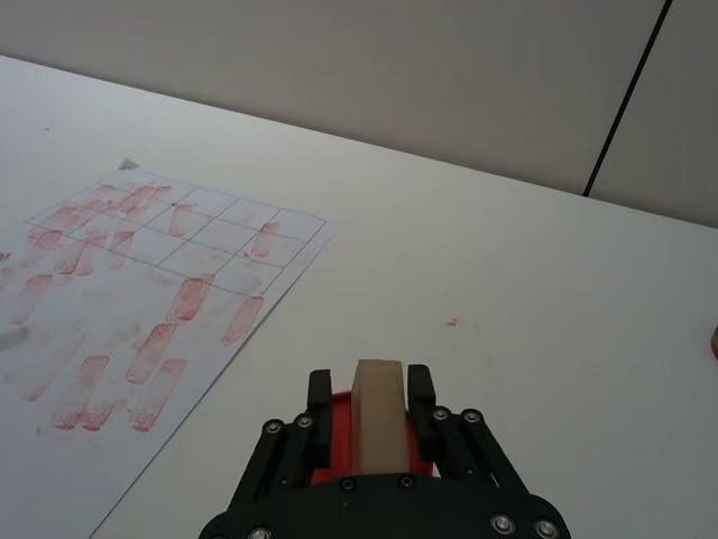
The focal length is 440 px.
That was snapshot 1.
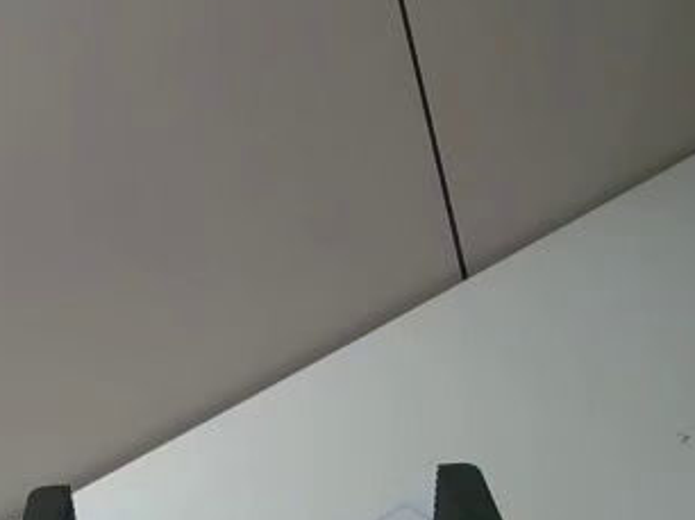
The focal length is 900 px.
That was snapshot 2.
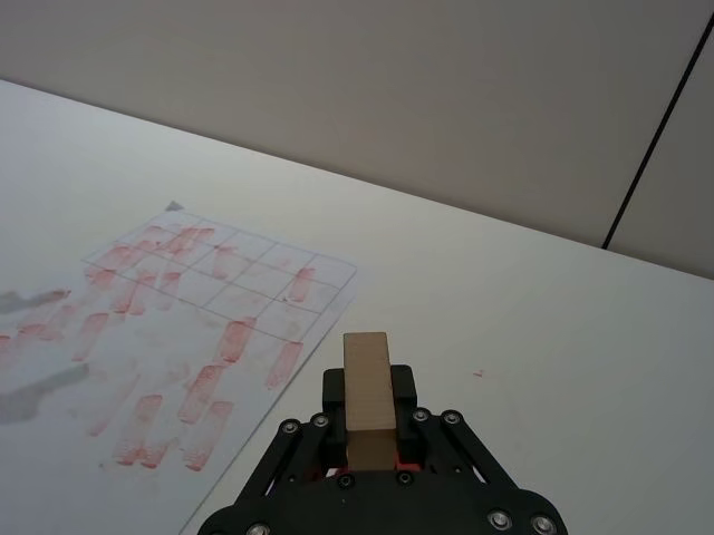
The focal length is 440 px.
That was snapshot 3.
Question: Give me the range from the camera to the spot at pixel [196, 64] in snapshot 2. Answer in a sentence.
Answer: The depth of the spot at pixel [196, 64] in snapshot 2 is 474 mm.

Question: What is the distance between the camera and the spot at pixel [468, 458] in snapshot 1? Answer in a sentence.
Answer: The range from the camera to the spot at pixel [468, 458] in snapshot 1 is 130 mm.

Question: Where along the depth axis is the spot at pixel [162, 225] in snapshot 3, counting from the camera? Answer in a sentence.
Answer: Seen from the camera, the spot at pixel [162, 225] in snapshot 3 lies at a depth of 382 mm.

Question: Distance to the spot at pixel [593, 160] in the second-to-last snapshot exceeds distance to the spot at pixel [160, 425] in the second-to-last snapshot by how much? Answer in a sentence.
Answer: How much farther the spot at pixel [593, 160] in the second-to-last snapshot is than the spot at pixel [160, 425] in the second-to-last snapshot from the camera: 174 mm.

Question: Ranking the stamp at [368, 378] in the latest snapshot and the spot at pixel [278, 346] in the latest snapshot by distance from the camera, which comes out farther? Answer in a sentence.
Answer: In terms of distance to the camera, between the stamp at [368, 378] in the latest snapshot and the spot at pixel [278, 346] in the latest snapshot the larger belongs to the spot at pixel [278, 346] in the latest snapshot.

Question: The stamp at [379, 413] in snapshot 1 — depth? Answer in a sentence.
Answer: In camera coordinates, the stamp at [379, 413] in snapshot 1 has a depth of 154 mm.

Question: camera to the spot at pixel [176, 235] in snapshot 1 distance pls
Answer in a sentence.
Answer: The estimated depth of the spot at pixel [176, 235] in snapshot 1 from the camera is 312 mm.

